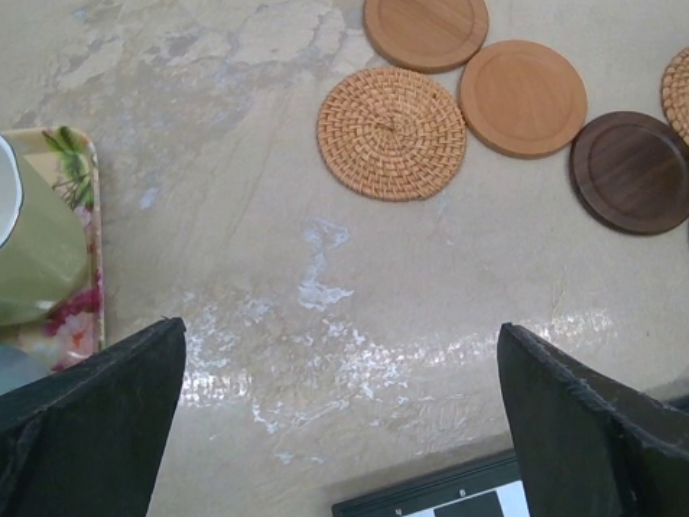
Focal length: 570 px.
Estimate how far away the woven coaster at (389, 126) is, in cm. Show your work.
Physical span ≈ 9.8 cm
Opposite edges: (318, 134), (465, 134)
Span in pixels = 465 - 318 = 147 px
Depth = focal length · physical span / span in pixels = 570 · 9.8 / 147 = 38.0 cm
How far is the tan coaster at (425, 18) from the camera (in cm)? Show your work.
Physical span ≈ 8.9 cm
Opposite edges: (364, 18), (487, 18)
Span in pixels = 487 - 364 = 123 px
Depth = focal length · physical span / span in pixels = 570 · 8.9 / 123 = 41.2 cm
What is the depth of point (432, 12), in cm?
40.3
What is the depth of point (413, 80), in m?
0.39
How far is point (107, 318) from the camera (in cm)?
33.2
